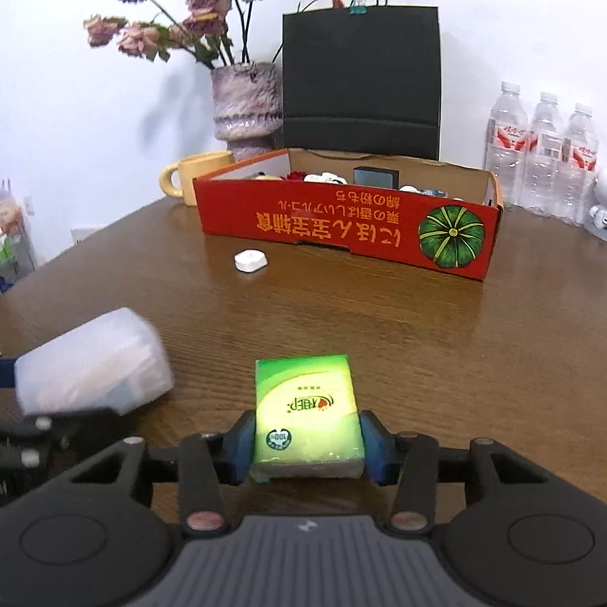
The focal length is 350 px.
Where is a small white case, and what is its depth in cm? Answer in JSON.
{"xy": [251, 260], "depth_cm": 31.0}
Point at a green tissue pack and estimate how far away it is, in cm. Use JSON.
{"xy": [307, 411], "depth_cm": 13.5}
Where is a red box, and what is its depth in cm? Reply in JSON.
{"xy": [346, 224], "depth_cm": 31.1}
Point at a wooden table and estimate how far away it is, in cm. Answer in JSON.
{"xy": [496, 355], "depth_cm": 21.0}
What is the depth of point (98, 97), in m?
0.685
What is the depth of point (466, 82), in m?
0.430
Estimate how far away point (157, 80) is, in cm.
61.4
